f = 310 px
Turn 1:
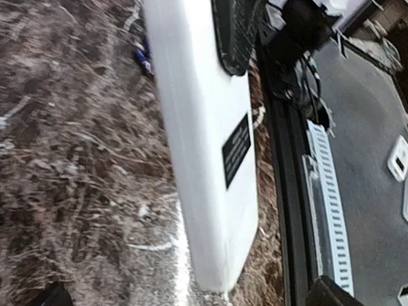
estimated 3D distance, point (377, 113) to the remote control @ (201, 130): 27.0 inches
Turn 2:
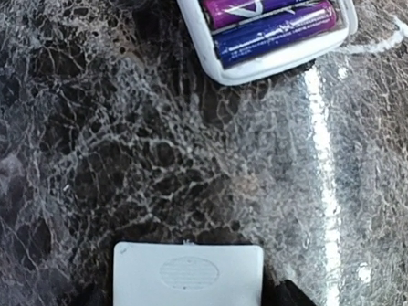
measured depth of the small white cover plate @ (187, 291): 3.7 inches
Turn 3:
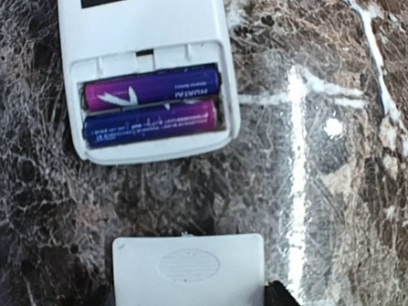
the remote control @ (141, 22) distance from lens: 3.4 inches
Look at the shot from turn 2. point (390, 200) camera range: 4.2 inches
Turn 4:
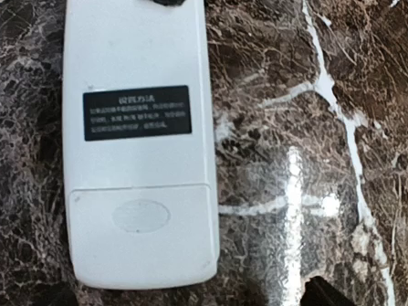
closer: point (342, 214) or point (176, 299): Point (176, 299)
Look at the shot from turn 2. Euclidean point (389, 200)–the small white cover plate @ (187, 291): 3.3 inches
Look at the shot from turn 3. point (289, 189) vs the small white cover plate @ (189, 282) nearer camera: The small white cover plate @ (189, 282)
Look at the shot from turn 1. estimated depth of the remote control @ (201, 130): 3.8 inches
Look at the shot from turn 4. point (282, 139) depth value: 5.8 inches
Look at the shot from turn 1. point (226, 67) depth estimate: 3.9 inches
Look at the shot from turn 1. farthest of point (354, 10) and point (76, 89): Point (354, 10)
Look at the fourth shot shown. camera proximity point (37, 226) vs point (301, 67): Point (37, 226)
